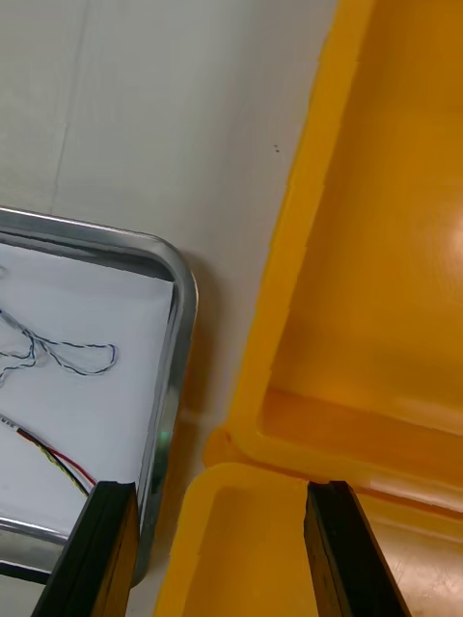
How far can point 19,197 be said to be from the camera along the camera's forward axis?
0.258 metres

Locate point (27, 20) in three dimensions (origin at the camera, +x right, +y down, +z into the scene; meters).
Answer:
(-0.125, -0.183, 0.240)

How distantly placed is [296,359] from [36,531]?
241mm

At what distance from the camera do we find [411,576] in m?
0.282

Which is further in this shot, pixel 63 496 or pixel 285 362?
pixel 63 496

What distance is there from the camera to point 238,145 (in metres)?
0.245

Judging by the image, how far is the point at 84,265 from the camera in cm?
26.2

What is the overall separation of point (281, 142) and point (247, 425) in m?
0.176

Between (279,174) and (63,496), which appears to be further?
(63,496)

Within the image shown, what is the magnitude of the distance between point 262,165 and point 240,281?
7.7 centimetres

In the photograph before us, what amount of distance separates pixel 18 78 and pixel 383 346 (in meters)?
0.300

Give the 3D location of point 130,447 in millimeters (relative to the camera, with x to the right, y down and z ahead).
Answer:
(-68, 103, 280)

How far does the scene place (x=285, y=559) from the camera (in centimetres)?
28.7

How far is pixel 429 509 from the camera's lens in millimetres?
205

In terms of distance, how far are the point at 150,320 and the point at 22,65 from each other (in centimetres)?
18.6

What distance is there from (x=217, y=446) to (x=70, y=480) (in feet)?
0.393

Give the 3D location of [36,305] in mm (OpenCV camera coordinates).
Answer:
(-132, -2, 268)

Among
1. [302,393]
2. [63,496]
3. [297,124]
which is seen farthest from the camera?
[63,496]

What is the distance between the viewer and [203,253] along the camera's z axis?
0.844 feet

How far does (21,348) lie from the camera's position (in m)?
0.273

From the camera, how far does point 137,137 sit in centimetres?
24.8

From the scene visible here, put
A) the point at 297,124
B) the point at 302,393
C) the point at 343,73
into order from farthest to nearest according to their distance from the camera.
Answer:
the point at 302,393, the point at 297,124, the point at 343,73
